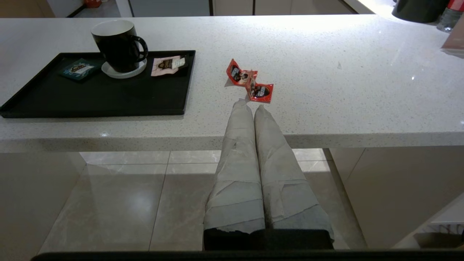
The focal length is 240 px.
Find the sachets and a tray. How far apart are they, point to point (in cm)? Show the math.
Sachets: at (250, 81), depth: about 49.5 cm
Tray: at (91, 105), depth: about 45.2 cm
Offset in the image plane: about 31.5 cm
Depth offset = 49.5 - 45.2 = 4.3 cm
Distance = sqrt(offset in the image plane^2 + depth offset^2) = sqrt(31.5^2 + 4.3^2) = 31.8 cm
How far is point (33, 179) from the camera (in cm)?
110.3
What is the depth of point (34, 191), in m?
1.113
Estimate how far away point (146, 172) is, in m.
1.435
